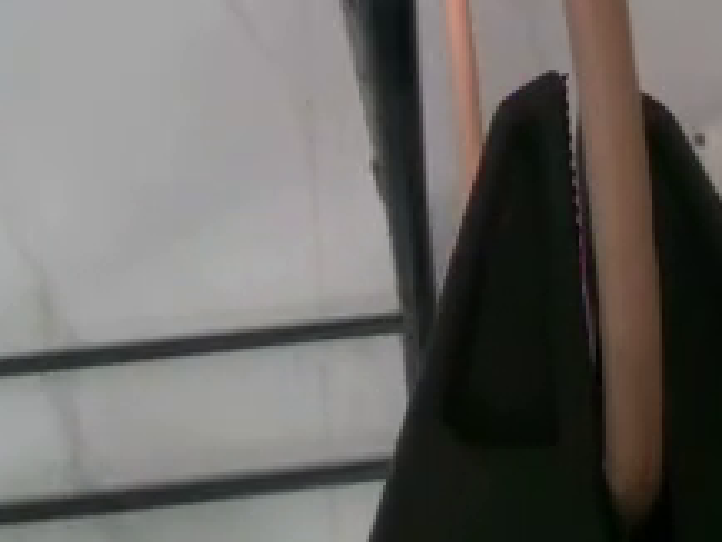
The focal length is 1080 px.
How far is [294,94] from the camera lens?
1.211 m

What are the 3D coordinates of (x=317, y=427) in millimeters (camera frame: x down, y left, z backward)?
(150, 38, -1090)

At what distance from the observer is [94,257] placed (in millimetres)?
1173

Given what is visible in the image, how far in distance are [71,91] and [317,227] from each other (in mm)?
333

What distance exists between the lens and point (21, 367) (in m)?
1.141

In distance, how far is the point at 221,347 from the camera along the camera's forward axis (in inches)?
44.29

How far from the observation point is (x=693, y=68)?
1172 millimetres

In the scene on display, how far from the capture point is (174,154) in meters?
1.202

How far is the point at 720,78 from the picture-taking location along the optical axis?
3.820ft

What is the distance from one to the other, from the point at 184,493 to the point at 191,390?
0.328 feet

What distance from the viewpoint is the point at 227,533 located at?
106.7 cm

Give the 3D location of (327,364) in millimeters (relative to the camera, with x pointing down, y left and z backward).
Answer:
(90, 30, -1110)

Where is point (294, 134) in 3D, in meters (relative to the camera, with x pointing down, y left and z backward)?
(-0.154, 0.071, -1.194)

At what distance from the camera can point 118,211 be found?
3.901 feet
